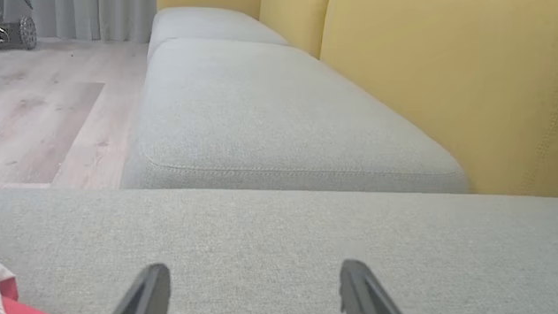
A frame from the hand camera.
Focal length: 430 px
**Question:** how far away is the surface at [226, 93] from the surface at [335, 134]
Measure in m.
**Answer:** 0.248 m

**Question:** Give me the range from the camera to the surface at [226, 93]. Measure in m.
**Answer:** 0.865 m

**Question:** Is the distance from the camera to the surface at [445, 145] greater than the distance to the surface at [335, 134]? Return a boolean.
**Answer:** true

